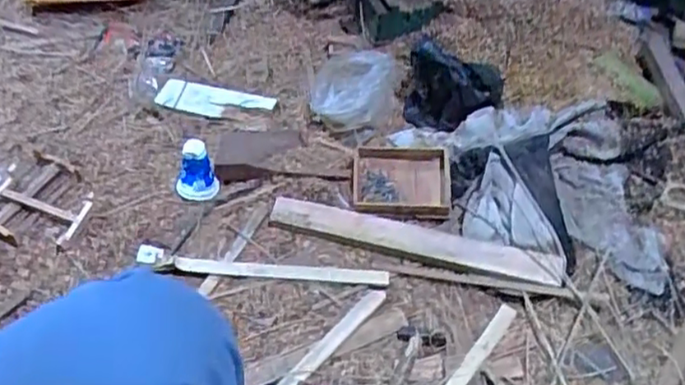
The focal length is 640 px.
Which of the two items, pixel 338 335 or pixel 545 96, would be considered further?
pixel 545 96

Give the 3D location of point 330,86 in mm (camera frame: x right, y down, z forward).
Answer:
(-22, -193, 1164)

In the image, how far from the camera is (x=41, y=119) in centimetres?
112.5

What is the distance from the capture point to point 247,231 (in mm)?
1032

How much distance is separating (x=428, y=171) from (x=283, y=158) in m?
0.245

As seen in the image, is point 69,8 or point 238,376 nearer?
point 238,376

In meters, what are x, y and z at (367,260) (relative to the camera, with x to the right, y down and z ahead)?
(0.039, 0.108, 1.007)

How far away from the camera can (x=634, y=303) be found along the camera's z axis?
3.225ft

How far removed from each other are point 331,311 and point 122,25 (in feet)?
2.320

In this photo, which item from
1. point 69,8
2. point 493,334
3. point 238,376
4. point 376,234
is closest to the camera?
point 238,376

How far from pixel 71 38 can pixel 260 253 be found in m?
0.622

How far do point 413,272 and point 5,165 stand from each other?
0.687 metres

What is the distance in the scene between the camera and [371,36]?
1260mm

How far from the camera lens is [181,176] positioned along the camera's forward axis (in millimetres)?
1056

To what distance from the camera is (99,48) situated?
1.218 metres

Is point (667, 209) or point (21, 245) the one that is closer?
point (21, 245)

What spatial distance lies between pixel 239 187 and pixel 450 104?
1.293ft

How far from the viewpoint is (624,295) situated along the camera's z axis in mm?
985

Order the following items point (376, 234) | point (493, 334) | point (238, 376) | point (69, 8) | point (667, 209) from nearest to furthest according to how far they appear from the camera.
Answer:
point (238, 376)
point (493, 334)
point (376, 234)
point (667, 209)
point (69, 8)

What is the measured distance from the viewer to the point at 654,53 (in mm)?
1359

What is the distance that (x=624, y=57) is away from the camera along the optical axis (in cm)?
135.9

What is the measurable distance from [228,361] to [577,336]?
26.98 inches

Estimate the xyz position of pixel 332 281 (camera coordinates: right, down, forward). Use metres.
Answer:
(-0.015, 0.139, 0.990)
